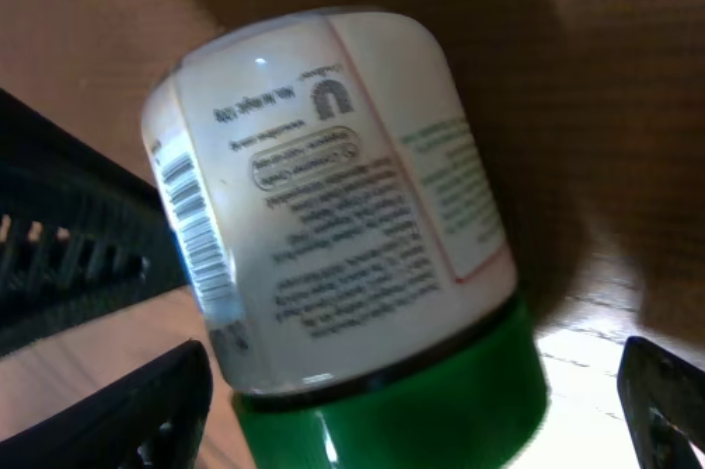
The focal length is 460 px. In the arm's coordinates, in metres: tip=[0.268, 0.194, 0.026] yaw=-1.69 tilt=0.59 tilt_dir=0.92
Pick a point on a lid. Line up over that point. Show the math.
Lid: pixel (453, 417)
Spot straight below the gripper: (405, 381)
Gap right in the picture: about 0.017 m
Gap up in the picture: about 0.005 m, after correcting for the viewing angle (in raw pixels, the point is below the landing spot)
Picture right, in the arm's axes = (cos(yaw), sin(yaw)) = (cos(-1.69), sin(-1.69)) = (-0.119, -0.993)
Picture up, in the arm's axes = (-sin(yaw), cos(yaw)) = (0.993, -0.119)
Move = gap right * picture right + gap up * picture up = 0.017 * (-0.119, -0.993) + 0.005 * (0.993, -0.119) = (0.003, -0.017) m
Goal = tip + move = (0.268, 0.194) + (0.003, -0.017) = (0.271, 0.177) m
Distance to move = sqrt(0.003^2 + (-0.017)^2) = 0.017 m
Already lined up (within 0.02 m)? 0.017 < 0.02, so yes
